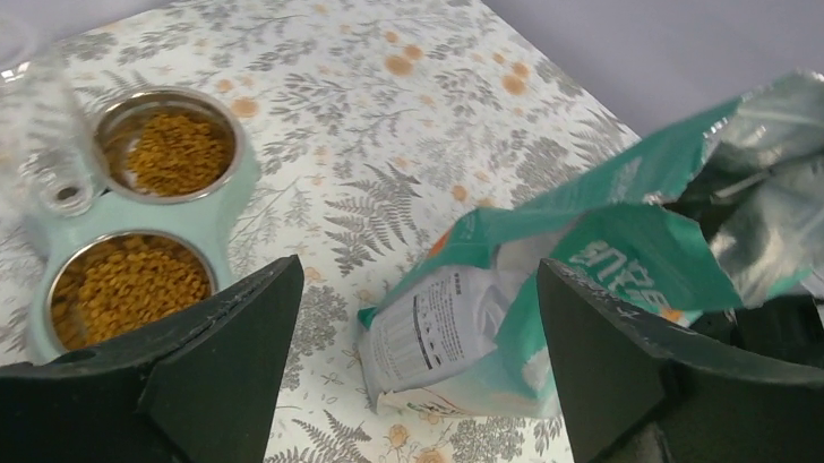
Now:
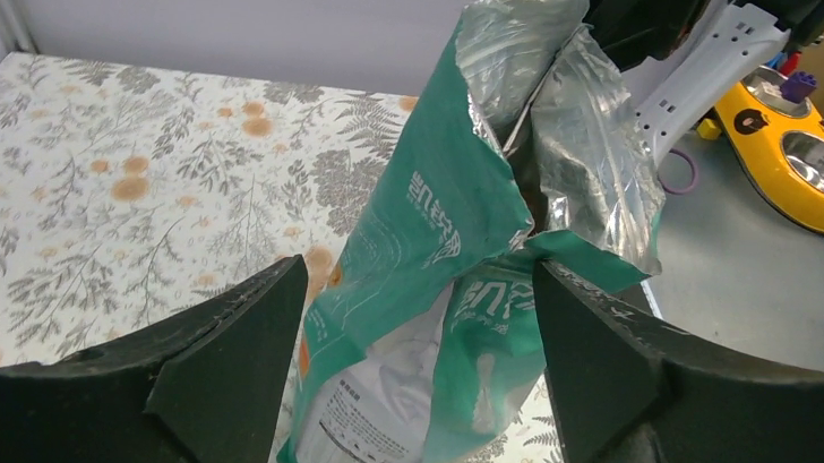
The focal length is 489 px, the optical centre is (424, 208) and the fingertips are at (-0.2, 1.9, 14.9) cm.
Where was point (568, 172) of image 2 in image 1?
[754, 223]
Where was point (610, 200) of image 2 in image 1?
[773, 254]
